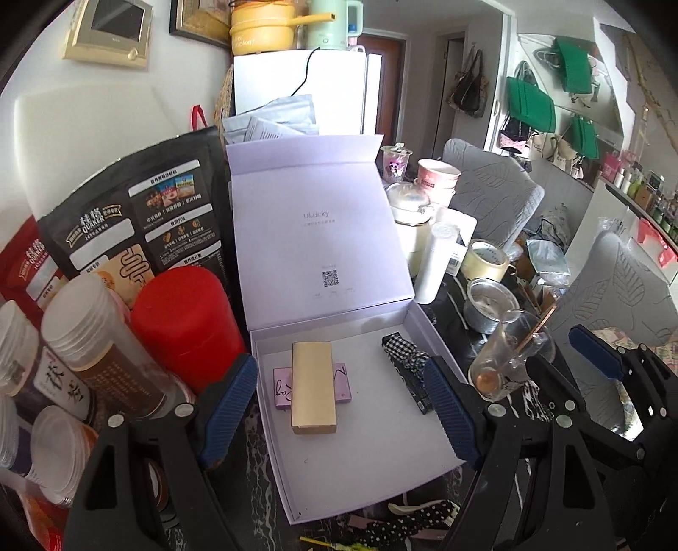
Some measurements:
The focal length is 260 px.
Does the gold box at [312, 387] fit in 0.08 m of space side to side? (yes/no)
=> yes
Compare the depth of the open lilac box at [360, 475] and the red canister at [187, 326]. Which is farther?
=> the open lilac box
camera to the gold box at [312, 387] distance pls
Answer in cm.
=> roughly 24.9 cm
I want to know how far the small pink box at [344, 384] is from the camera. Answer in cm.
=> roughly 29.3 cm
